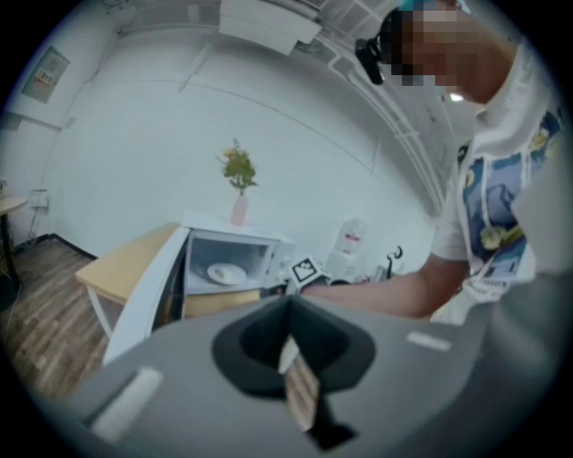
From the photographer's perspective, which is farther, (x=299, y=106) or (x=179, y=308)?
(x=299, y=106)

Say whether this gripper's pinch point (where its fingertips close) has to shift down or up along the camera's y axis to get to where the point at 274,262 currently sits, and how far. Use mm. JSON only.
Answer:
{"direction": "down", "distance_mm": 87}

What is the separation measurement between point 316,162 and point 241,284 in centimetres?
141.8

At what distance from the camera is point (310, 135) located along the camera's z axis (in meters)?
1.31

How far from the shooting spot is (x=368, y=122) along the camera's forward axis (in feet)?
5.20

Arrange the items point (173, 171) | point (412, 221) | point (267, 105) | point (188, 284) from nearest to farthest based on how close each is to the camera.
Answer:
point (188, 284)
point (173, 171)
point (267, 105)
point (412, 221)

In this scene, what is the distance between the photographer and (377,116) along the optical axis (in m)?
1.63

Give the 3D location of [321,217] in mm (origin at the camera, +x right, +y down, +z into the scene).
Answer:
(406, -136, 1567)

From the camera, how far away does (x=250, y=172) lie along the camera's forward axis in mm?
502

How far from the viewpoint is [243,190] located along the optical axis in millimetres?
542

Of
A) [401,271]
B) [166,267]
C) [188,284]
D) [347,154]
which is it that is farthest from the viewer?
[401,271]

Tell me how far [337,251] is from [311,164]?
1128 mm

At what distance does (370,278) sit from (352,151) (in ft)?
6.79

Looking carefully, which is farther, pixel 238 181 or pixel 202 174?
pixel 202 174

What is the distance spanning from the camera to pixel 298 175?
1.36 metres

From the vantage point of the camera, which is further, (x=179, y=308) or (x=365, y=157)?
(x=365, y=157)

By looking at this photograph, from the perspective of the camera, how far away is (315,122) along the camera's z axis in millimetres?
1305

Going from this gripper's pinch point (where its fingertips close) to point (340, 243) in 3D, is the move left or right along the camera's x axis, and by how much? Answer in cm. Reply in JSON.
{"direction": "right", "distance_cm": 69.0}

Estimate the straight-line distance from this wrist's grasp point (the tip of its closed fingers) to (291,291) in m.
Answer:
0.20

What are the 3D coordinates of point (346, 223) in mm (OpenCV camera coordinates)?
(774, -80, 1704)

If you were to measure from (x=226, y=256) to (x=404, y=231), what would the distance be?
349.8 cm

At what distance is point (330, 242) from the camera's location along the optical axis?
1706 millimetres

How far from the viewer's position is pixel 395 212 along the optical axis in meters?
2.21

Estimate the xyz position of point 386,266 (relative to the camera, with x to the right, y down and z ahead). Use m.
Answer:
(1.979, 0.742, 2.308)

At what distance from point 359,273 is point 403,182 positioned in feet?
6.76

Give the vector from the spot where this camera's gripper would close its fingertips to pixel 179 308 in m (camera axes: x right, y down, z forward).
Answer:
(-0.293, 0.156, 0.160)

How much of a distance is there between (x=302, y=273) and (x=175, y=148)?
4.670 feet
